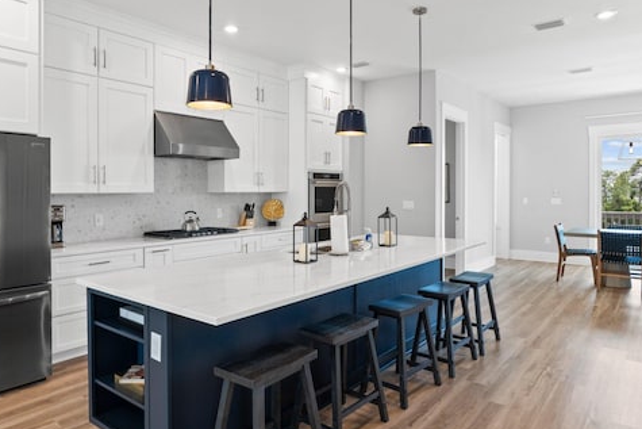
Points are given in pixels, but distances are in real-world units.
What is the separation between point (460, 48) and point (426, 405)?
3753mm

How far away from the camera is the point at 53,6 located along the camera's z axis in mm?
3560

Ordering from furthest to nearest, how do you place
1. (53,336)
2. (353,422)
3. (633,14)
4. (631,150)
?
1. (631,150)
2. (633,14)
3. (53,336)
4. (353,422)

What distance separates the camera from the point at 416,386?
3.28 metres

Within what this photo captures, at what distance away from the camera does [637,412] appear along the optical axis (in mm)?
2938

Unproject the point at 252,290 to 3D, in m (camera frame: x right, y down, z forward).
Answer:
(-0.31, 0.34, 2.17)

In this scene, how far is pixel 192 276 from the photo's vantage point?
2461 millimetres

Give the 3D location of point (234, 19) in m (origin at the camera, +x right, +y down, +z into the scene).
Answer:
(-0.77, -1.74, 4.21)

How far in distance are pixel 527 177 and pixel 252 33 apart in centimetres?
613

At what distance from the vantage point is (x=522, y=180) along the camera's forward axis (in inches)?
347

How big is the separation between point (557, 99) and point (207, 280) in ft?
25.1

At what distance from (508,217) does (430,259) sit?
6241mm

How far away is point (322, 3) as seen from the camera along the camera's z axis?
388cm

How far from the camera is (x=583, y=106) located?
815 cm

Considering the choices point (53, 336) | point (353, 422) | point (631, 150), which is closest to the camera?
point (353, 422)

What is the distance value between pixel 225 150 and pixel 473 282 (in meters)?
2.56

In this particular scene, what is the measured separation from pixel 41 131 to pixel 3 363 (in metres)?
1.53

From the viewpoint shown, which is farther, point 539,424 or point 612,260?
point 612,260

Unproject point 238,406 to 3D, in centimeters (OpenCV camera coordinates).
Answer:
(-41, 94, 239)

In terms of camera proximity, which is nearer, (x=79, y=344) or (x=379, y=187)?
(x=79, y=344)

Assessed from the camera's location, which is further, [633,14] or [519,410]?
[633,14]

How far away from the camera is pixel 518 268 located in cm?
776

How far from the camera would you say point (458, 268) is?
6.50 m
